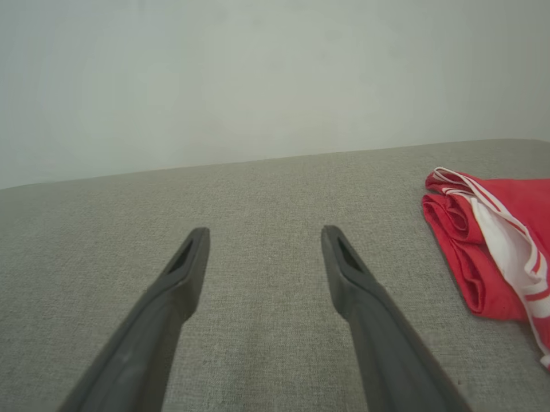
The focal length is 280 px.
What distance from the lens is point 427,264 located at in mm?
201

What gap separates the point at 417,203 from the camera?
0.853ft

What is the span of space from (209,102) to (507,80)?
51.8cm

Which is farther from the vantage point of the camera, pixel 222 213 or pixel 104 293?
pixel 222 213

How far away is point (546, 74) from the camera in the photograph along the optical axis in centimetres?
44.8

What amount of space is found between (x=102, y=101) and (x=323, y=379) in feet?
2.010

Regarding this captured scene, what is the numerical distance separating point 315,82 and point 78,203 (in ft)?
1.345

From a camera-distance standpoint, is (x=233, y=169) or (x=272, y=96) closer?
(x=233, y=169)

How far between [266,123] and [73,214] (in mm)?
350

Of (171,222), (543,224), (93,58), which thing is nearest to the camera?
(543,224)

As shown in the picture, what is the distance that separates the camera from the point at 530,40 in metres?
0.427

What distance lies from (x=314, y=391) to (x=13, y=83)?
2.478 ft

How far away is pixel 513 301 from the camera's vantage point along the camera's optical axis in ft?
0.518

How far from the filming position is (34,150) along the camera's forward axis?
0.614 meters

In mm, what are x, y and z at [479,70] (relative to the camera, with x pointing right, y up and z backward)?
(340, 227, -458)

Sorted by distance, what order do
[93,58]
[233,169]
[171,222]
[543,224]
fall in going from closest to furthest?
[543,224] → [171,222] → [233,169] → [93,58]

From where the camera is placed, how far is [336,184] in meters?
0.308

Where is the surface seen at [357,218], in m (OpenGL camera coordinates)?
(0.073, -0.011, -0.251)

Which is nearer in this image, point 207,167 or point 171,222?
point 171,222

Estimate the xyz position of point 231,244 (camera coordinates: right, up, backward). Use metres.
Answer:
(-0.037, -0.033, -0.244)

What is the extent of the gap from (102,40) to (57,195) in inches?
11.66

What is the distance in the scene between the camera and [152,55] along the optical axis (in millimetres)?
493

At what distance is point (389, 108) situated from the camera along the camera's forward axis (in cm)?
50.4
